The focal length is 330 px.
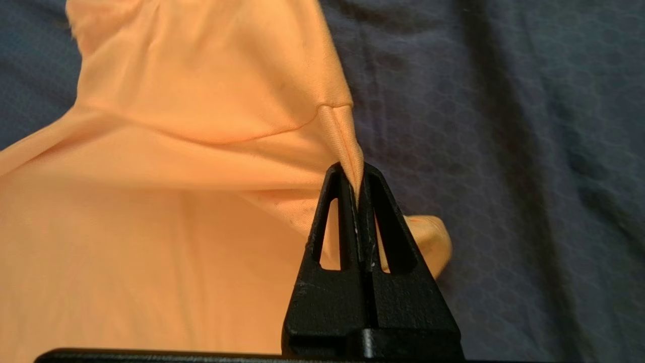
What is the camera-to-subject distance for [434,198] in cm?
14.4

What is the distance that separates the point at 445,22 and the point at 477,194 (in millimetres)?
75

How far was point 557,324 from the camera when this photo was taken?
0.128 m

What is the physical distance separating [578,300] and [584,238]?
0.078 ft

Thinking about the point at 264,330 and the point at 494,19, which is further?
the point at 264,330

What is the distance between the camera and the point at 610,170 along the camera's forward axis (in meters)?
0.120

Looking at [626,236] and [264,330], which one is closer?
[626,236]

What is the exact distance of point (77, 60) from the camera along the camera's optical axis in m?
0.229

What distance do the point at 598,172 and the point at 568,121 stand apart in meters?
0.022

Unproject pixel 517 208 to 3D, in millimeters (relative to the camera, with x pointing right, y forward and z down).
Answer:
(78, 131, 11)

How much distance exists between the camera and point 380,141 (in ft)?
0.495

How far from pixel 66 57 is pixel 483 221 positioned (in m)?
0.291

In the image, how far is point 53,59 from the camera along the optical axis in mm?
238

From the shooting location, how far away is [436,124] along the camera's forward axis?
142 millimetres

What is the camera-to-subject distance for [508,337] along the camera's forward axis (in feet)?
0.450

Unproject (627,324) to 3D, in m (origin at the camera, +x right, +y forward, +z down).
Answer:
(0.116, 0.124, 0.054)

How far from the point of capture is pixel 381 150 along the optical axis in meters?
0.151

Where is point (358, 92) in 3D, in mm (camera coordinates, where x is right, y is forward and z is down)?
(16, 157, -43)

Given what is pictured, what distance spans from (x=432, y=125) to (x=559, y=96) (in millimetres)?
48

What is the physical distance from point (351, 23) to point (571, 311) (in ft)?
0.506
